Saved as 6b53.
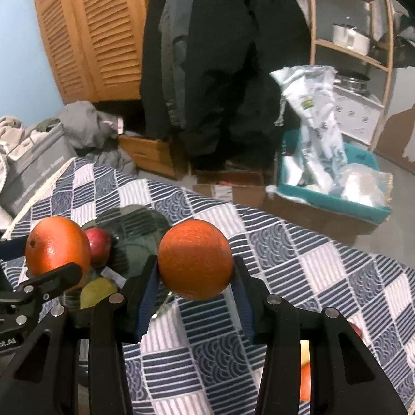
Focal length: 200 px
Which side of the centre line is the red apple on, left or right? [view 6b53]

Left

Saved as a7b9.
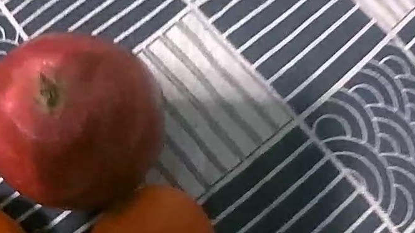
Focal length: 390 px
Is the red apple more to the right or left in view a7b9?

Left

